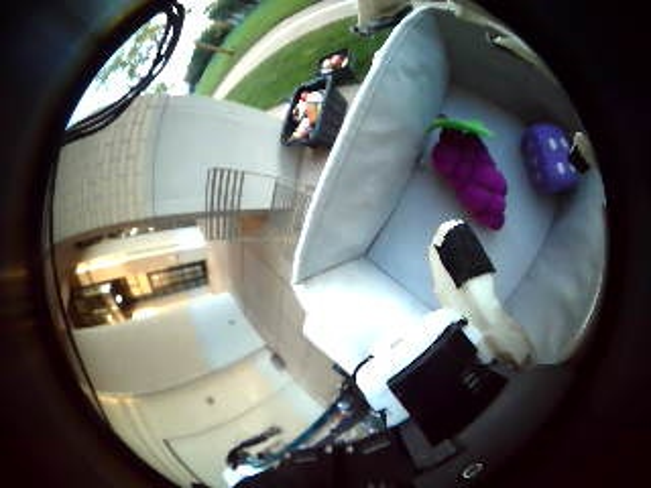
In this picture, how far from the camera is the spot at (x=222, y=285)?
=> 4.11m
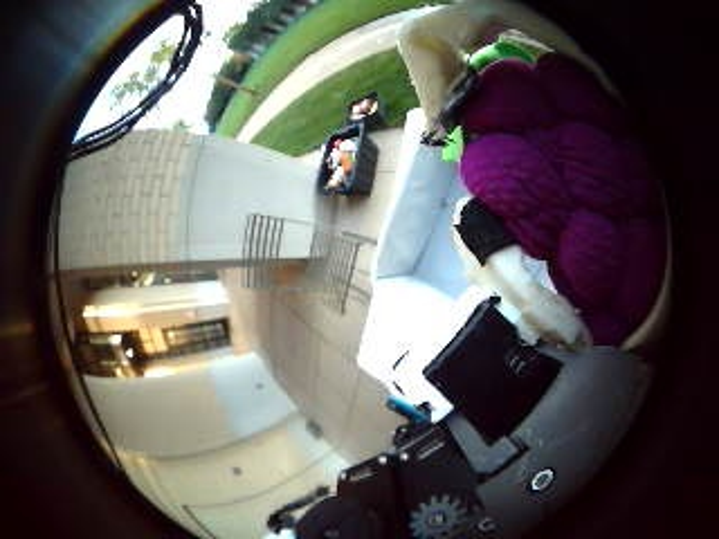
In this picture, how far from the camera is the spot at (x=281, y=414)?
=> 2.21m
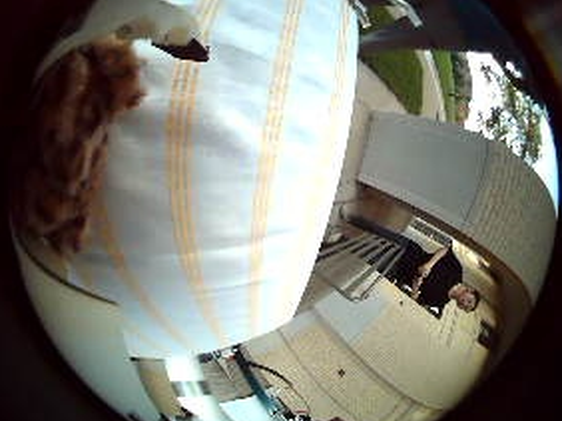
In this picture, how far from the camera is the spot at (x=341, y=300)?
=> 2.94m
